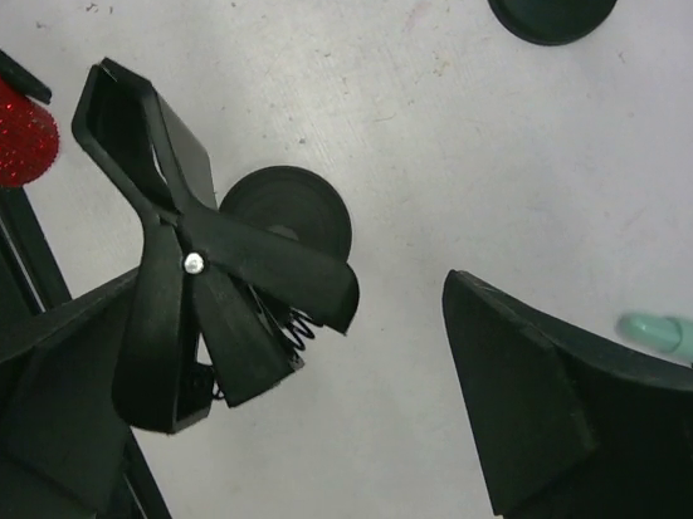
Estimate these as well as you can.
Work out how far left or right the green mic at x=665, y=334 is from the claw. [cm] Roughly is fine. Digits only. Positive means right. 28
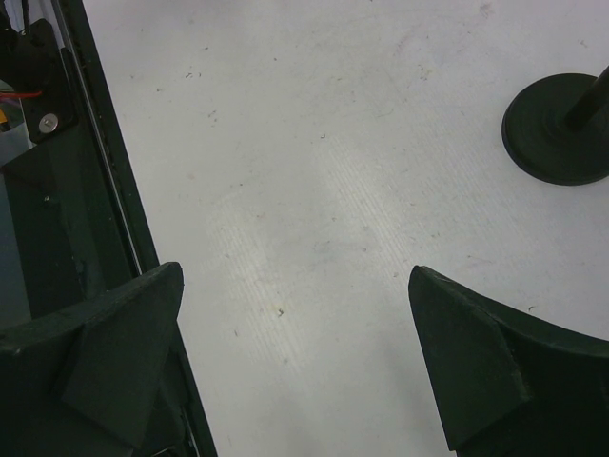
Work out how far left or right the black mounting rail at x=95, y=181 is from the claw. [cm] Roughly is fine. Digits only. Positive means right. -25
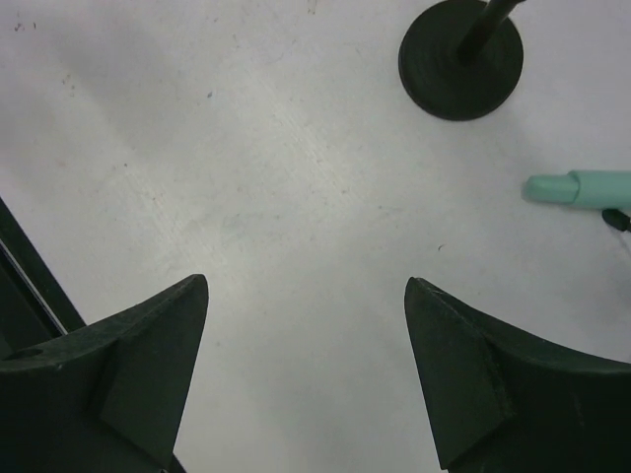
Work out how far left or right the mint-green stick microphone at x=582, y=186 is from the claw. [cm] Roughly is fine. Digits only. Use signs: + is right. 23
